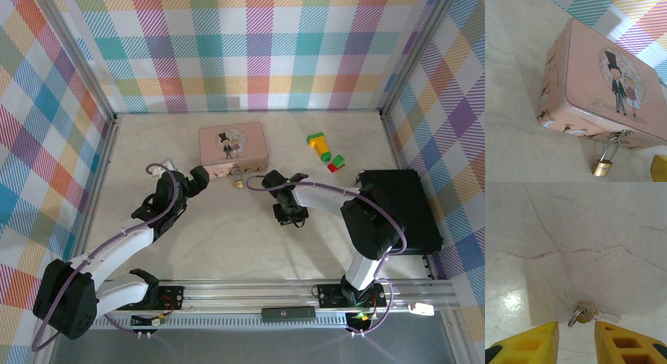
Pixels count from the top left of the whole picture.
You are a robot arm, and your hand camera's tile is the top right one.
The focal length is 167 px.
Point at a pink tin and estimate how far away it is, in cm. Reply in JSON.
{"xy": [598, 91], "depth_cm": 23.9}
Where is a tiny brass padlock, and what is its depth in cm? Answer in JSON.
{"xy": [603, 167], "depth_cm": 26.9}
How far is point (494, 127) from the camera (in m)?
0.226
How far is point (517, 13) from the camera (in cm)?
34.0
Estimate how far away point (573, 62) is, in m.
0.235
